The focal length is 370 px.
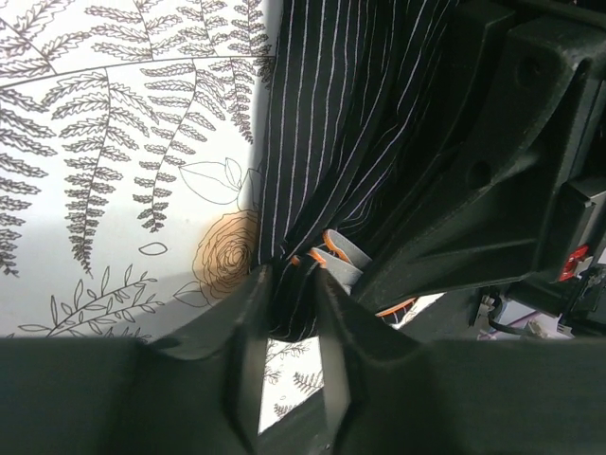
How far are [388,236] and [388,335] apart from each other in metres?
0.078

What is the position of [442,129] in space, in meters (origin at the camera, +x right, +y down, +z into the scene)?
(0.054, -0.037, 0.135)

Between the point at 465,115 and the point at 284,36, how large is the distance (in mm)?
67

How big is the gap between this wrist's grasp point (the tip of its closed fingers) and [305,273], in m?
0.006

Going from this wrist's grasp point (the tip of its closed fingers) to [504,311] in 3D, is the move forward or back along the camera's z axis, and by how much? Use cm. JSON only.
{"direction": "forward", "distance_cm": 31.5}

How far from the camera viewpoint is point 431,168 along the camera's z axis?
0.458 ft

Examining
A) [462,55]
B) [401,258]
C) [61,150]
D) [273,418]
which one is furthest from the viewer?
[273,418]

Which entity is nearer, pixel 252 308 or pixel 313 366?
pixel 252 308

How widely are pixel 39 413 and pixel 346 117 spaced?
0.139 metres

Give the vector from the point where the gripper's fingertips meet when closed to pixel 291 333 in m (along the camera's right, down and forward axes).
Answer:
(-0.001, 0.025, 0.008)

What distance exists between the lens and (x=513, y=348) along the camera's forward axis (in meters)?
0.033

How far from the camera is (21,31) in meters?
0.081

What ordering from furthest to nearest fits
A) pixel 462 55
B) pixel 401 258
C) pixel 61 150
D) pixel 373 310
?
1. pixel 373 310
2. pixel 401 258
3. pixel 462 55
4. pixel 61 150

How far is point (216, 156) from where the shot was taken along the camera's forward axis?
0.412 feet

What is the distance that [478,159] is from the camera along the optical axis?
0.396 ft

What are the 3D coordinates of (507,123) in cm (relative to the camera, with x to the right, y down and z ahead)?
(6.3, -3.2, 10.9)

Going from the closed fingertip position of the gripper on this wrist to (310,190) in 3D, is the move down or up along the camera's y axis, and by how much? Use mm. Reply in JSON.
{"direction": "up", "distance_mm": 34}

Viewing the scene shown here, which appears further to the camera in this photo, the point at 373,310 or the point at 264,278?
the point at 373,310

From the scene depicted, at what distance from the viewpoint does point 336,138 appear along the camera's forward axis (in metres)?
0.148

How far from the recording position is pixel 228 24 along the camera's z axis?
113 millimetres

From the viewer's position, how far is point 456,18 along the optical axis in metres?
0.120

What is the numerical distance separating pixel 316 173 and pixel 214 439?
10.4 cm

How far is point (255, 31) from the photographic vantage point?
12.0cm

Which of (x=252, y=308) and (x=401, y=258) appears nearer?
(x=252, y=308)

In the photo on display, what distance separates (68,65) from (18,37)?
10 millimetres

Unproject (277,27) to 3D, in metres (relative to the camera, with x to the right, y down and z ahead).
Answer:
(-0.006, -0.069, 0.125)

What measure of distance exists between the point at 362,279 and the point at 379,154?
0.174ft
